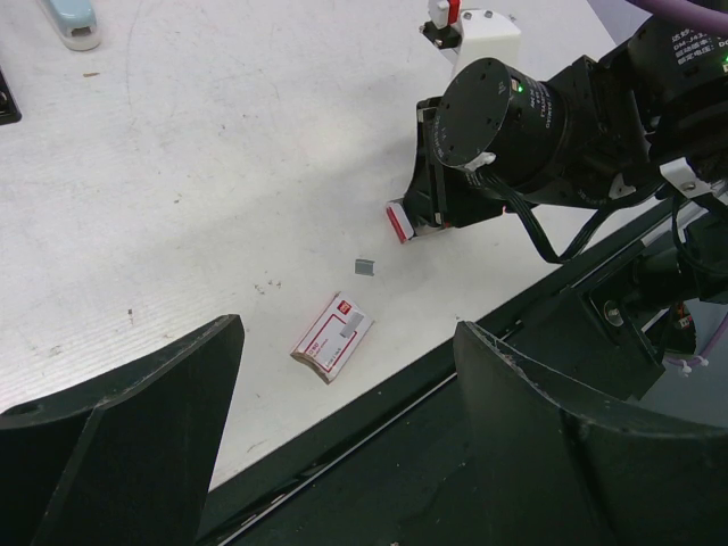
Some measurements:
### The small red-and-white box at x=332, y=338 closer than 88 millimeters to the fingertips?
no

